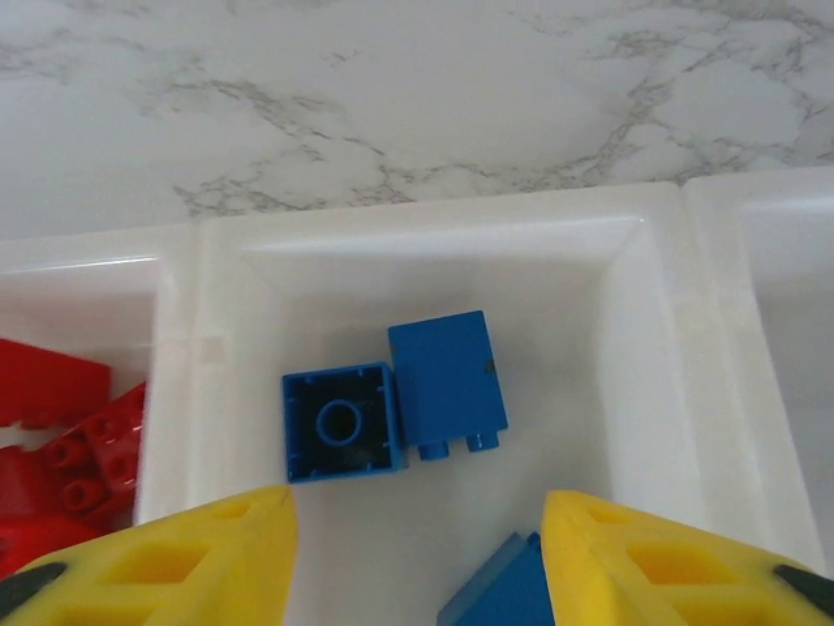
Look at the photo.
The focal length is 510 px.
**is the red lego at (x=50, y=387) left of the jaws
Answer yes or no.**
yes

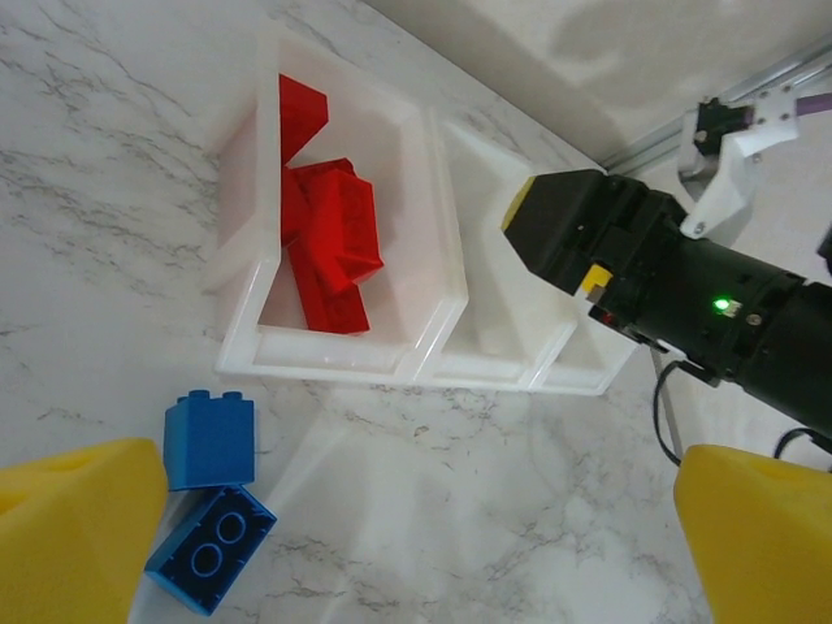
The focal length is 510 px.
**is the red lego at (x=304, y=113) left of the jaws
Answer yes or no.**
yes

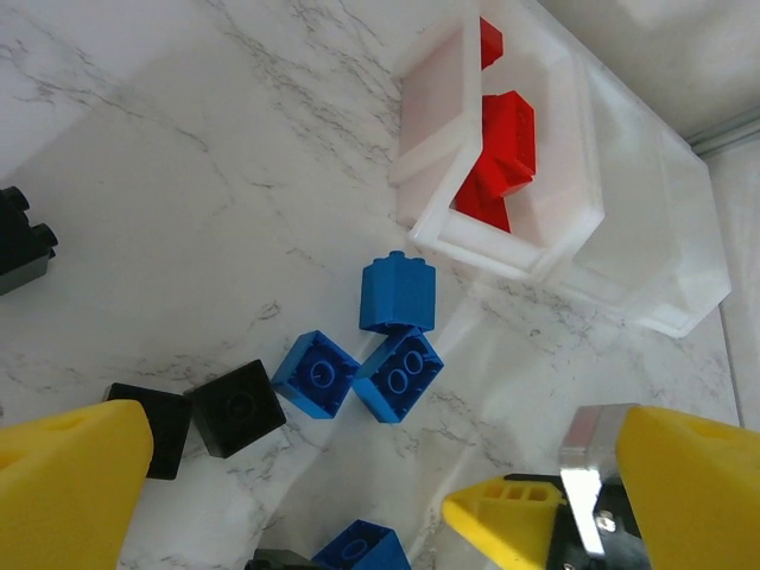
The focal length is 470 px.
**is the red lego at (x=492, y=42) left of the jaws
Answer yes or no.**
no

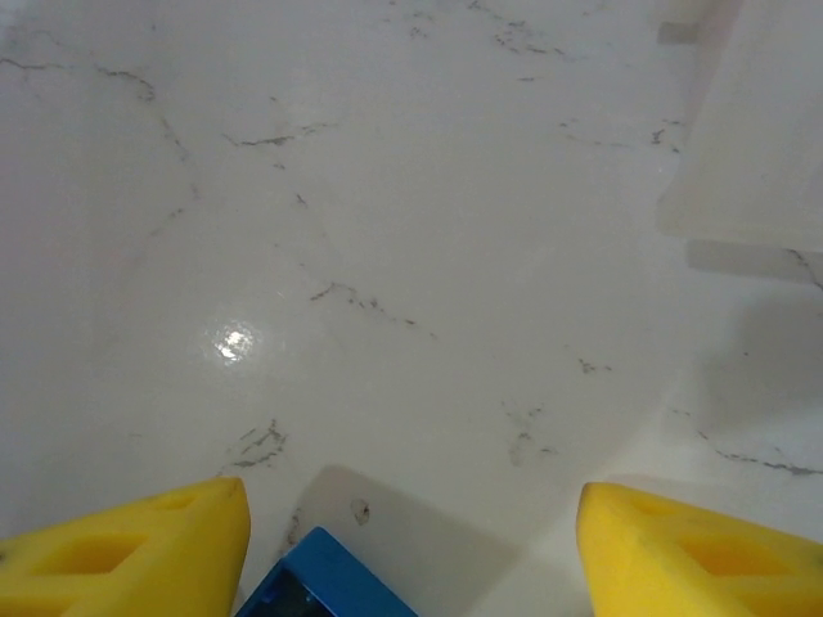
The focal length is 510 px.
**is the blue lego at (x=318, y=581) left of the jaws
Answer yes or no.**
yes

